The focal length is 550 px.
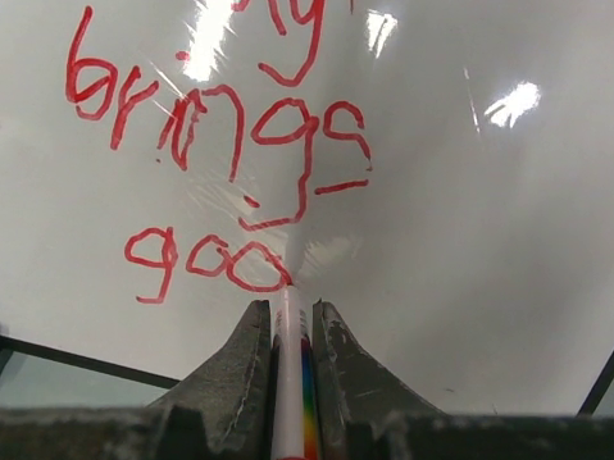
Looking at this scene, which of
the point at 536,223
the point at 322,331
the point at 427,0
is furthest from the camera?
the point at 536,223

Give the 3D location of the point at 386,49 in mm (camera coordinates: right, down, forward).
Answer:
(26, -58, 180)

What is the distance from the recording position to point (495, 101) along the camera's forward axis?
0.606ft

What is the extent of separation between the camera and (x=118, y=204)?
0.199m

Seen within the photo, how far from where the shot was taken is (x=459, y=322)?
8.32 inches

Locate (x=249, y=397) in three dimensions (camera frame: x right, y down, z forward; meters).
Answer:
(-0.009, 0.026, 0.083)

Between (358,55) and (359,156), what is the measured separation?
3.3cm

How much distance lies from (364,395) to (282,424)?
14 mm

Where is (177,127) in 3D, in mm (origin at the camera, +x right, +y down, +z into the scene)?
(-45, -35, 190)

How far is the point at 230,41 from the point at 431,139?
2.92 inches

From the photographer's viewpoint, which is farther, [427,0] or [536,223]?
[536,223]

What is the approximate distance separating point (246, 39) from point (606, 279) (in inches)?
6.10

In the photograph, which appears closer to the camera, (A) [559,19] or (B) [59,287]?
(A) [559,19]

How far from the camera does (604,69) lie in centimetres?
18.1

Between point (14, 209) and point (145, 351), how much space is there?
0.240ft

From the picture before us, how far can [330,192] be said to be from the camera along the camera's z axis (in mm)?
196

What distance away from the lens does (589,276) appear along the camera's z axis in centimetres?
20.4

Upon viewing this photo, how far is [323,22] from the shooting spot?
178 mm

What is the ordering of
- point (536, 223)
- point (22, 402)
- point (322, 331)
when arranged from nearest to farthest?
point (322, 331)
point (536, 223)
point (22, 402)

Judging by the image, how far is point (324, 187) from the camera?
0.642 feet

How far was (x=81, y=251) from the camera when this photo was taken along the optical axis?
0.206 metres

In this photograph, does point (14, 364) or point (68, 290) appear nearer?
point (68, 290)

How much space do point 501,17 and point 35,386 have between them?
231mm
